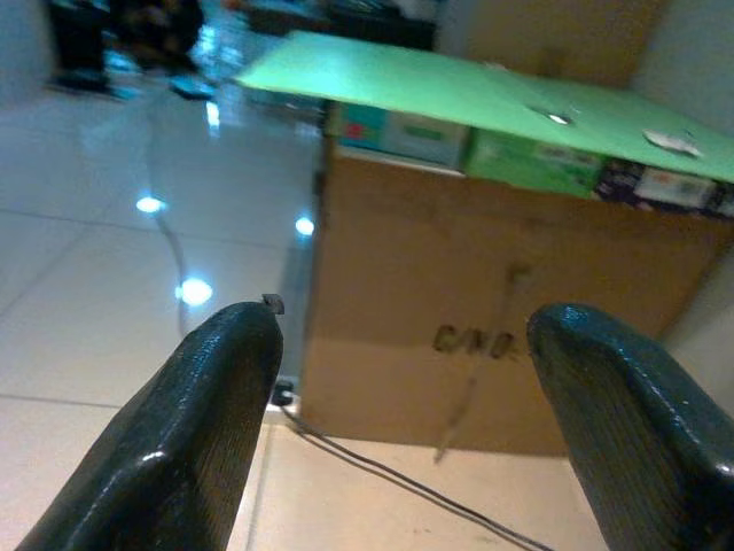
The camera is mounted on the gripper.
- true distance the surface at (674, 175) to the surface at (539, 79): 0.440 m
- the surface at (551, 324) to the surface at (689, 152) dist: 0.559 m
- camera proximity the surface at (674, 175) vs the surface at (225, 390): the surface at (225, 390)
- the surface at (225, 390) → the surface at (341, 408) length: 0.771 m
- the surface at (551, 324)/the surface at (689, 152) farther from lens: the surface at (689, 152)
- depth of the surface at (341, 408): 0.811 m
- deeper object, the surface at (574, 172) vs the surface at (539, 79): the surface at (539, 79)
